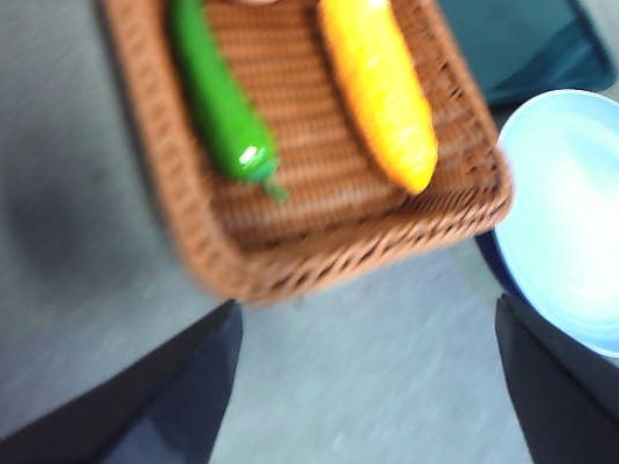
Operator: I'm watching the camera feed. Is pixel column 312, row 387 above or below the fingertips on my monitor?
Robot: Below.
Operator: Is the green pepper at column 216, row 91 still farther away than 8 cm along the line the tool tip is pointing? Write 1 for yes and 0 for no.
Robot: 1
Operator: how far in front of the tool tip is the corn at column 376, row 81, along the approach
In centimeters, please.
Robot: 21.4 cm.
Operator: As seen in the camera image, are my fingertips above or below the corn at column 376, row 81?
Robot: Below.
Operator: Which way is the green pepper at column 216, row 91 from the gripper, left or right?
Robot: Left.
